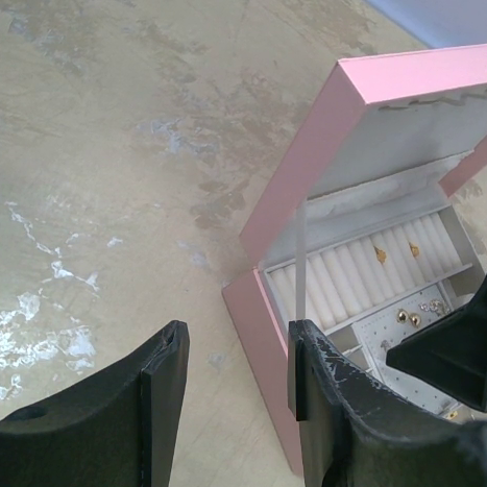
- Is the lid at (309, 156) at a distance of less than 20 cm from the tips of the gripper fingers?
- Yes
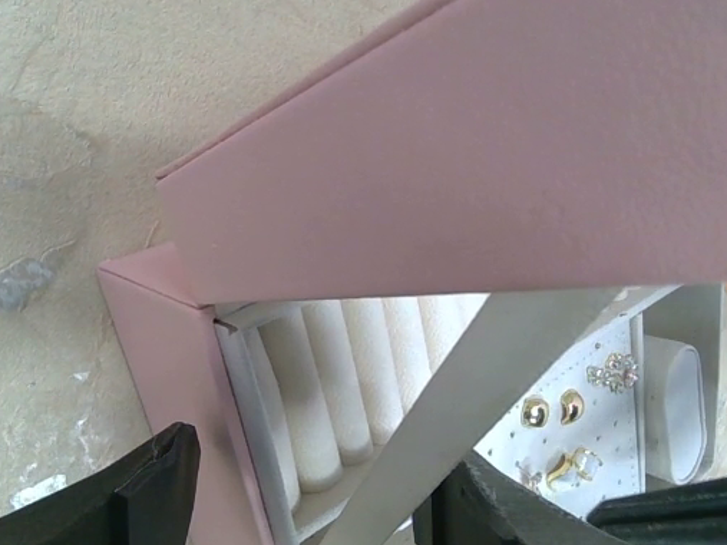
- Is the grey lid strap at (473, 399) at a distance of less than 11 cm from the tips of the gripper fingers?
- Yes
